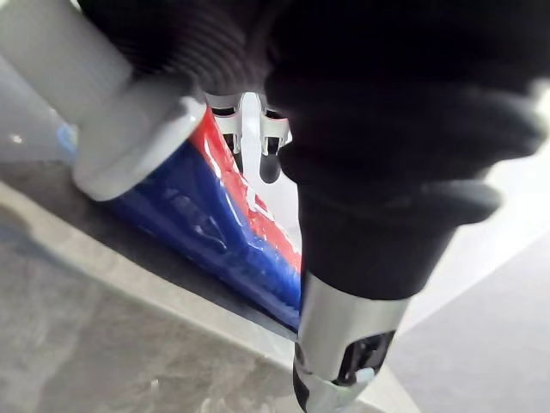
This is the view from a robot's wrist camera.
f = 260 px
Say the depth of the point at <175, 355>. 0.100 m.
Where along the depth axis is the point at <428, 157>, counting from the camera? 0.046 m.
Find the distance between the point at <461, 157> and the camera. 0.048 m.
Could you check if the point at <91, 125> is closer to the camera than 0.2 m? Yep.
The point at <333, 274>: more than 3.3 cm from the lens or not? Yep.
